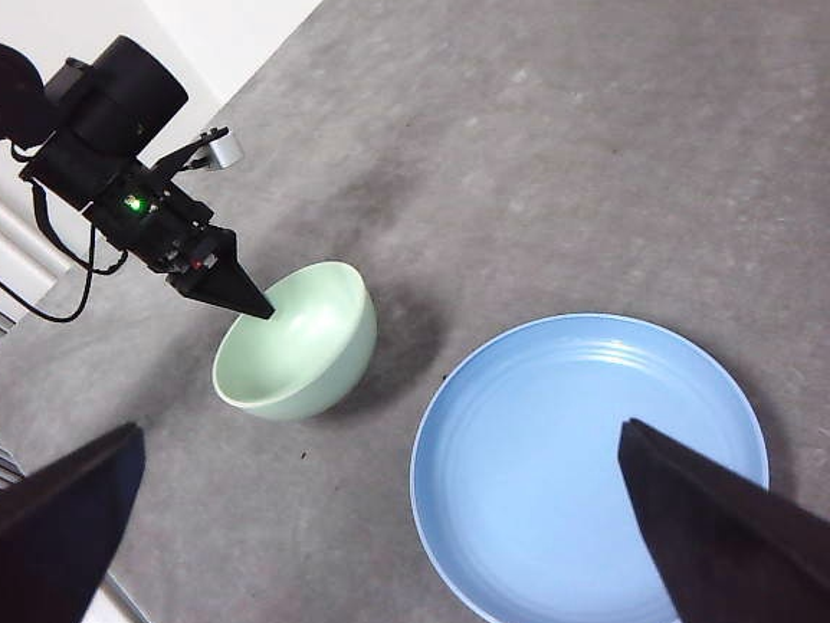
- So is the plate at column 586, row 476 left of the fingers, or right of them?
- right
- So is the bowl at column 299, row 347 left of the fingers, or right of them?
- left
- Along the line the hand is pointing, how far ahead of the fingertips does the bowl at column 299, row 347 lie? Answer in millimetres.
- approx. 375 mm
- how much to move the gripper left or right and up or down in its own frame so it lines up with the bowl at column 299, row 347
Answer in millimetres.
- 67 mm to the left; 168 mm down
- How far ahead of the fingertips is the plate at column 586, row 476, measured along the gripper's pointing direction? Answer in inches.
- approx. 8.4 in
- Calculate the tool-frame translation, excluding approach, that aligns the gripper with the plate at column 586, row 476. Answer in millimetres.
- 121 mm to the right; 173 mm down
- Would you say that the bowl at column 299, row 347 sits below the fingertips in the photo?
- no
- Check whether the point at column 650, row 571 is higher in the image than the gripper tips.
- no
